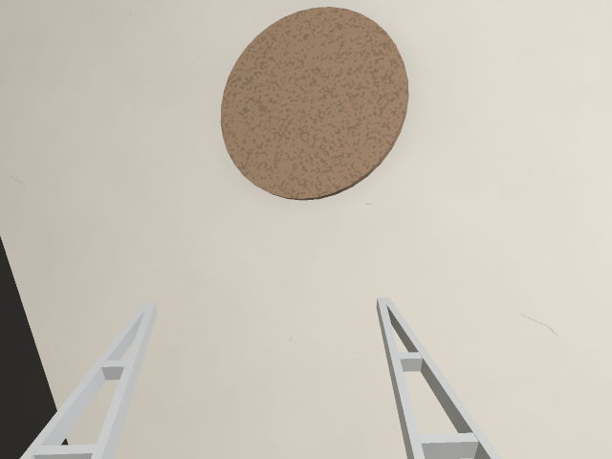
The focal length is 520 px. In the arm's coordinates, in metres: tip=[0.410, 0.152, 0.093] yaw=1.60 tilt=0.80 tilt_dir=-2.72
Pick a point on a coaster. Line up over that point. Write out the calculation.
Coaster: pixel (315, 103)
Spot straight below the gripper: (337, 305)
Gap right in the picture: about -0.006 m
Gap up in the picture: about 0.096 m
Picture right, in the arm's axes = (cos(yaw), sin(yaw)) = (cos(1.60), sin(1.60)) = (-0.029, 1.000)
Picture up, in the arm's axes = (-sin(yaw), cos(yaw)) = (-1.000, -0.029)
Move = gap right * picture right + gap up * picture up = -0.006 * (-0.029, 1.000) + 0.096 * (-1.000, -0.029) = (-0.096, -0.009) m
Target = tip + move = (0.410, 0.152) + (-0.096, -0.009) = (0.314, 0.143) m
Distance to move = sqrt((-0.096)^2 + (-0.009)^2) = 0.096 m
Lined up before the move (within 0.02 m)? 0.096 >= 0.02, so no
